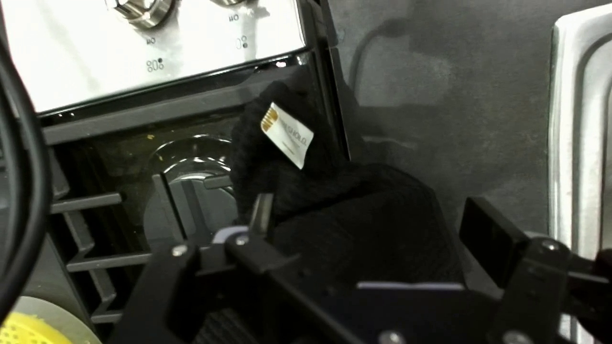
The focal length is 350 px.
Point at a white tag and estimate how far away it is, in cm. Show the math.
Pixel: (289, 135)
Endpoints: (265, 114), (306, 151)
Span in pixels = sqrt((306 - 265)**2 + (151 - 114)**2) = 55 px
Physical span ~ 3.7 cm
Depth = focal length * physical span / span in pixels = 350 * 3.7 / 55 = 23.5 cm
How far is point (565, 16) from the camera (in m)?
0.286
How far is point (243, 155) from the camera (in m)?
0.230
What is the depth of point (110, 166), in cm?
35.1
